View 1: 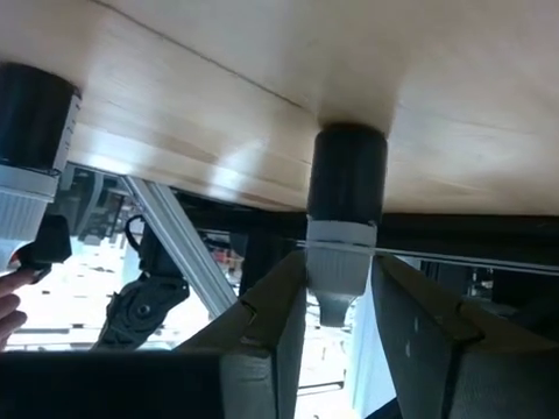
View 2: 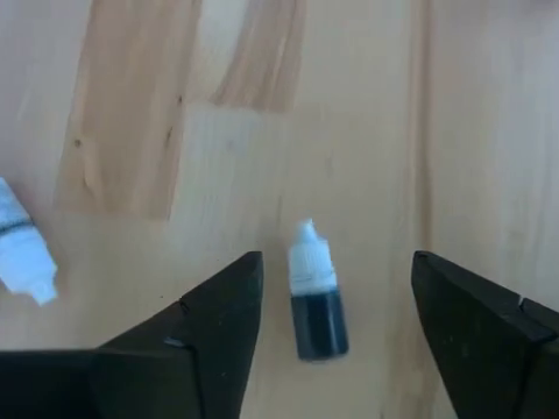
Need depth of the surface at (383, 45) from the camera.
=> 16 cm.
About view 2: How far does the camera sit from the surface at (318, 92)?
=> 16 cm.
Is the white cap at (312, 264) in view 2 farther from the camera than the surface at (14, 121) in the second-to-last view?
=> Yes.
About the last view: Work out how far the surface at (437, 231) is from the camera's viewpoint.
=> 15 cm.
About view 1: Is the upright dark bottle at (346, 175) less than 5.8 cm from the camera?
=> No.
